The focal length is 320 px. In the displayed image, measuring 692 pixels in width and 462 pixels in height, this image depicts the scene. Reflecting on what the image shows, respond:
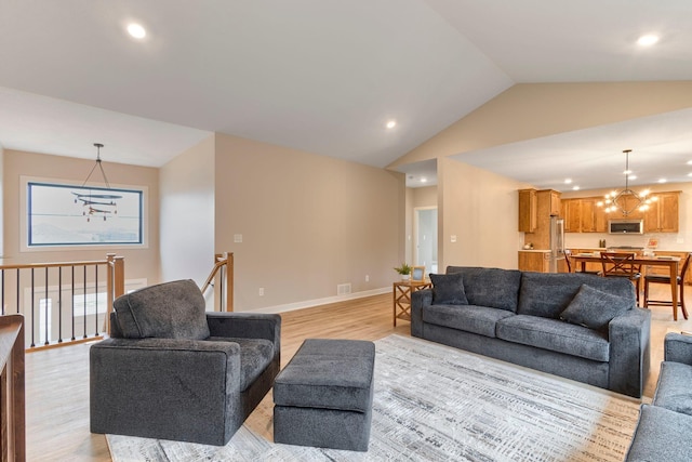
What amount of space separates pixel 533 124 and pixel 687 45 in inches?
72.1

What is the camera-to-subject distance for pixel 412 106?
15.5 feet

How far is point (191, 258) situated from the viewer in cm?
510

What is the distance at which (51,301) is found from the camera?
5672 mm

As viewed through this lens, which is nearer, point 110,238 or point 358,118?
point 358,118

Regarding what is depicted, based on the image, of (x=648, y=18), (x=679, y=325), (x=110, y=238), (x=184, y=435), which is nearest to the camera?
(x=184, y=435)

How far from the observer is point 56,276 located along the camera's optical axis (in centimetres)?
565

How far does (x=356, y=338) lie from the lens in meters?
3.75

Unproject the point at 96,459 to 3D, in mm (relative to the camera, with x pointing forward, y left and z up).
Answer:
(1721, 1345, -1232)

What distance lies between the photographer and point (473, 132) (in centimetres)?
529

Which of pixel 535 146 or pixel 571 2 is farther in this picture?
pixel 535 146

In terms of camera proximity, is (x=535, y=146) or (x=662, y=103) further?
(x=535, y=146)

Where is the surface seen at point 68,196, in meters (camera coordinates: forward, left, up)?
(5.80, 5.05, 0.63)

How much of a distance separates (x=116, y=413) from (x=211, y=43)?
3.09 meters

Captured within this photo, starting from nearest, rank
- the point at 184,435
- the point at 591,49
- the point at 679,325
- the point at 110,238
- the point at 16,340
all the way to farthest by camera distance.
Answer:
the point at 16,340
the point at 184,435
the point at 591,49
the point at 679,325
the point at 110,238

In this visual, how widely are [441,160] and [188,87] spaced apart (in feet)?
13.3

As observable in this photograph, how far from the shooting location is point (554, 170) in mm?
6590

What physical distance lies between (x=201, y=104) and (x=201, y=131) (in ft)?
2.15

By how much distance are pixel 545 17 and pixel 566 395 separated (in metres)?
3.15

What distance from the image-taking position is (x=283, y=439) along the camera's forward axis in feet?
5.95

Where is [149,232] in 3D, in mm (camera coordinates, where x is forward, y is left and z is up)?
(6523, 4016, -22)

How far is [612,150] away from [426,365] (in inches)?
192

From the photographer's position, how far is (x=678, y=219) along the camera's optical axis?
759cm
